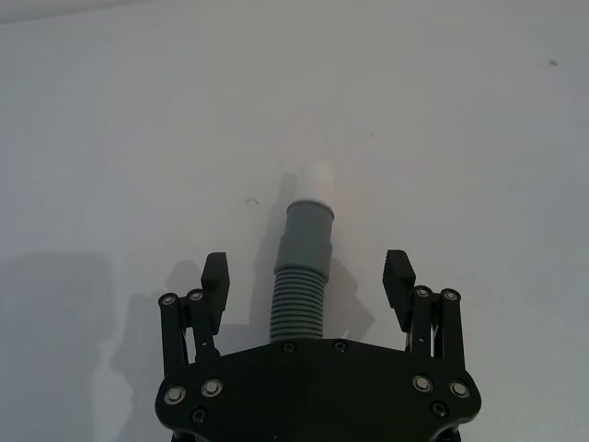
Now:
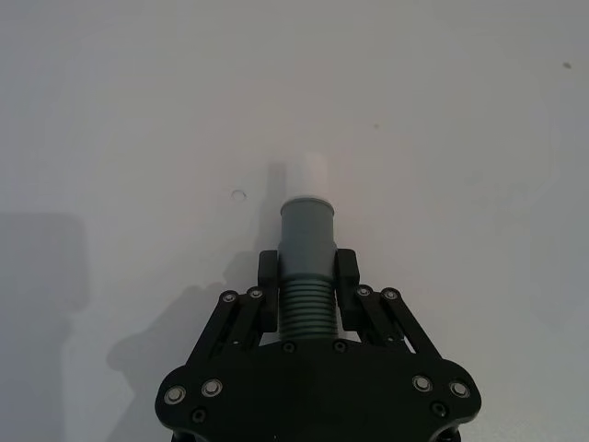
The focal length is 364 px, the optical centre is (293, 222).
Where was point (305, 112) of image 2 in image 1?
[305, 127]
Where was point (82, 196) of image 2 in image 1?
[115, 214]
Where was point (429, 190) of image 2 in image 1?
[423, 187]
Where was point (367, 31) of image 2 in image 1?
[359, 49]
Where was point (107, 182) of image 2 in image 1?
[135, 201]
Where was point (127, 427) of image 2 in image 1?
hidden
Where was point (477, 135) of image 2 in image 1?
[466, 135]
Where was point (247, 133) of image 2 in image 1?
[255, 149]
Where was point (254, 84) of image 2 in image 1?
[259, 105]
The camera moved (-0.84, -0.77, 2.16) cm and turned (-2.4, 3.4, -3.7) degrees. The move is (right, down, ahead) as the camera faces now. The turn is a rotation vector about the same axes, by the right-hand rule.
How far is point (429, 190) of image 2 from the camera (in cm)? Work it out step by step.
Match in image 1: (423, 187)
Lens distortion: small
With the camera's turn undone = (423, 187) rotated by (2.4, -3.4, 3.7) degrees = (402, 180)
Shift in x = 402 − 429 = -27 px
Pixels from centre = 402 − 293 = 109 px
Depth = (focal length × move right − pixels from centre × move ahead) / shift = (364 × (-0.84) − 109 × 2.16) / (-27) = (-305.76 − 235.44) / (-27) = -541.2 / (-27) = 20.0 cm
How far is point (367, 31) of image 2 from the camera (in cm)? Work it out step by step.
Match in image 1: (359, 49)
Lens distortion: small
With the camera's turn undone = (359, 49) rotated by (2.4, -3.4, 3.7) degrees = (350, 36)
Shift in x = 350 − 367 = -17 px
Pixels from centre = 350 − 293 = 57 px
Depth = (focal length × move right − pixels from centre × move ahead) / shift = (364 × (-0.84) − 57 × 2.16) / (-17) = (-305.76 − 123.12) / (-17) = -428.88 / (-17) = 25.2 cm
